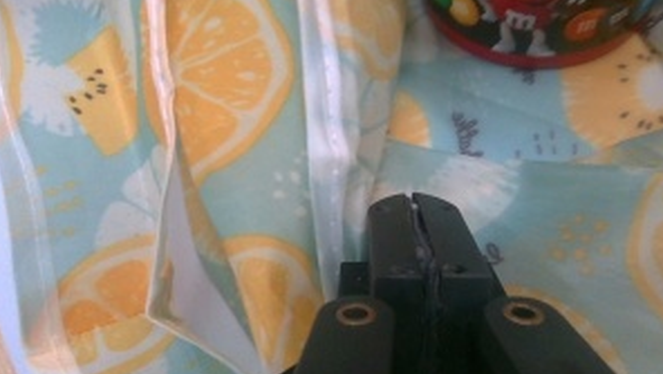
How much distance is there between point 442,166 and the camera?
106 mm

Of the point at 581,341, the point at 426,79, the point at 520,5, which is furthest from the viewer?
the point at 426,79

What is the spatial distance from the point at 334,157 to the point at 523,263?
4.2 cm

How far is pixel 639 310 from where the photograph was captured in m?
0.083

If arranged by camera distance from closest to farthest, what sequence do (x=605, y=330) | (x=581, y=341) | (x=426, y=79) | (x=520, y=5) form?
(x=581, y=341) < (x=605, y=330) < (x=520, y=5) < (x=426, y=79)

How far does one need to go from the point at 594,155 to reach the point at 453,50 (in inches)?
1.84

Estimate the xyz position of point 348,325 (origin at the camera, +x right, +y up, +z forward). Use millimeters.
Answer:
(2, -19, 67)

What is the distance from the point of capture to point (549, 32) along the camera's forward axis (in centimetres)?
11.2

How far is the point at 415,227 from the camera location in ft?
0.294

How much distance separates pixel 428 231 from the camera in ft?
0.280

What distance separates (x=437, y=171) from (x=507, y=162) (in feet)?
0.073

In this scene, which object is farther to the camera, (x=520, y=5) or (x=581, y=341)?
(x=520, y=5)

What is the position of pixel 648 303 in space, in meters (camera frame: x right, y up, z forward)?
(0.058, -0.021, 0.083)

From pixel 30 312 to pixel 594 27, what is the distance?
16.3 cm

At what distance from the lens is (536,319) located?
0.217 ft

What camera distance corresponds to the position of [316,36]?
0.097 metres

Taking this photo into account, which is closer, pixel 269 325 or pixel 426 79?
pixel 269 325

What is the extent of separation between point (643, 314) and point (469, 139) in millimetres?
57

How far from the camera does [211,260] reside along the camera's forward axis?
100mm

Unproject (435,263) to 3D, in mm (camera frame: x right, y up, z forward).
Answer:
(17, -12, 76)

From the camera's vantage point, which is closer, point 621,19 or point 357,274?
point 357,274

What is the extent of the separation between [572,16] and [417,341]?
82mm

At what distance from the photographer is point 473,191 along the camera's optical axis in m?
0.102
